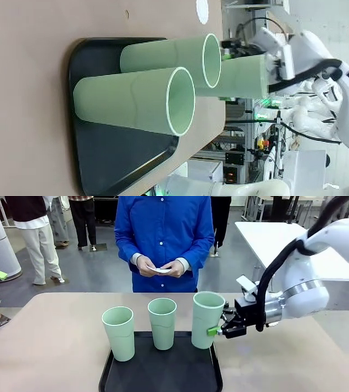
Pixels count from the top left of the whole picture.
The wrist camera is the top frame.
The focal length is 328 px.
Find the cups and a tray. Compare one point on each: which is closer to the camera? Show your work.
Cups: at (134, 96), depth ≈ 40.0 cm
Tray: at (106, 162), depth ≈ 53.6 cm
Comparison: 40.0 < 53.6
Closer: cups
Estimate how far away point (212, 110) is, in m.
0.99
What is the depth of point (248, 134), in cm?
249.6
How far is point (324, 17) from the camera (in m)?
4.42
